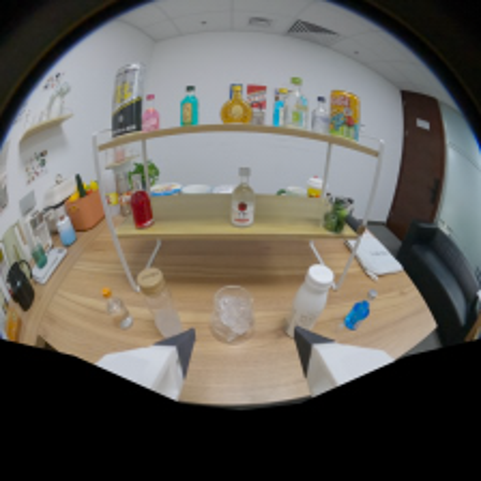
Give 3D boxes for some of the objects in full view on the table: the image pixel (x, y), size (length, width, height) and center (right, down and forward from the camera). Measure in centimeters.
- white bottle: [151, 282]; [4.2, 3.9, 14.4]; [-12.2, 11.4, 26.8] cm
- white bottle: [310, 301]; [4.6, 3.2, 15.6]; [10.2, 11.3, 27.1] cm
- small bottle with orange cap: [119, 314]; [4.4, 2.5, 9.8]; [-23.1, 13.2, 27.6] cm
- small blue bottle: [359, 312]; [3.9, 3.0, 9.9]; [23.4, 13.8, 29.2] cm
- glass of ice: [232, 308]; [7.5, 7.1, 7.5]; [-1.5, 13.3, 30.9] cm

